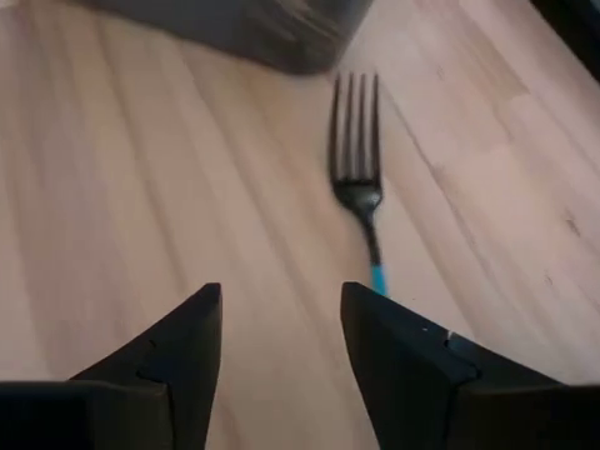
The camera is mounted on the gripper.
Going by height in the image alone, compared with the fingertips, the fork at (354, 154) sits higher.
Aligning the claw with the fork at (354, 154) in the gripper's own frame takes 3.3 cm right and 2.5 cm up.
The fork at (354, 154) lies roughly 8.5 cm from the fingertips.
